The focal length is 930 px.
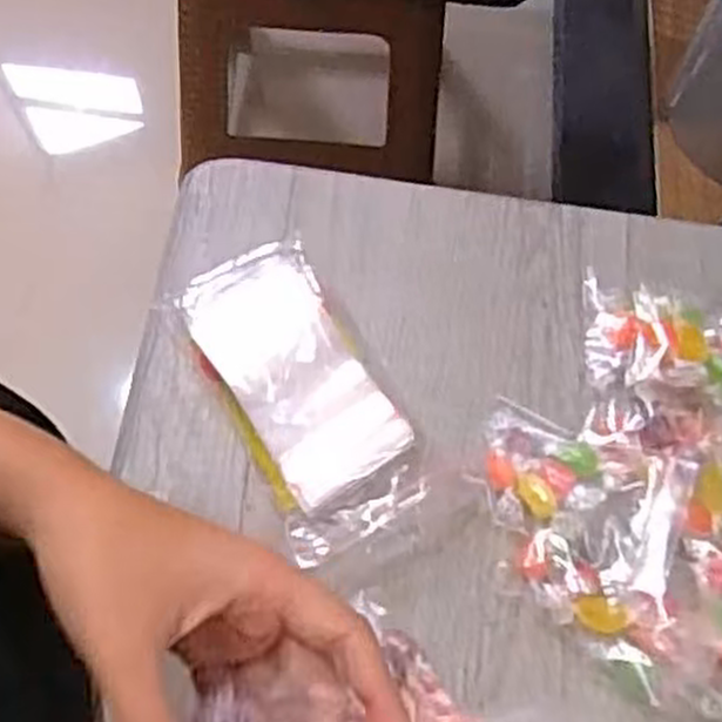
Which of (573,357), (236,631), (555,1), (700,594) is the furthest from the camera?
(555,1)

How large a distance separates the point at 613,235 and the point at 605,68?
1.09 meters

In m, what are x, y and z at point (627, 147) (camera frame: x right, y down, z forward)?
(0.451, -0.368, 1.566)

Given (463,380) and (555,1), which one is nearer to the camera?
(463,380)

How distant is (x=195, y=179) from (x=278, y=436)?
5.99 inches

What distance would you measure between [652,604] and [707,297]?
0.510 ft

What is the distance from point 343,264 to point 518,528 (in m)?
0.16

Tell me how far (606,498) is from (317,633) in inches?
7.38

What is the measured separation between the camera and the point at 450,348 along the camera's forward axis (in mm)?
499

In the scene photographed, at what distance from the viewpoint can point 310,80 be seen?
1.54 meters

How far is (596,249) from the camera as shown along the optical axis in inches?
19.92

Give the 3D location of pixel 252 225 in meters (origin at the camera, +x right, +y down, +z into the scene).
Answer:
(-0.060, -0.076, 0.506)

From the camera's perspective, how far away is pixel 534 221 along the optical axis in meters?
0.51

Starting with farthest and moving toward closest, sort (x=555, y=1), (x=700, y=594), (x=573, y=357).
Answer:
(x=555, y=1) > (x=573, y=357) > (x=700, y=594)

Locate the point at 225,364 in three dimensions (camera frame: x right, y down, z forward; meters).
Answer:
(-0.066, -0.001, 0.458)

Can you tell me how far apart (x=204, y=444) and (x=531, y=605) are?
166 mm

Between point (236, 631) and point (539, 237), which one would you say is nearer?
point (236, 631)

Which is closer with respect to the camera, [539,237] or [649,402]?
[649,402]

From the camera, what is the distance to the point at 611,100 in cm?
152.0

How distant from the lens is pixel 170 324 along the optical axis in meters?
0.47

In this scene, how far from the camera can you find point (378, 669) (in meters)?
0.31

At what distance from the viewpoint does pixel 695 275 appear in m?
0.50

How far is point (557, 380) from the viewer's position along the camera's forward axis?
0.49 metres
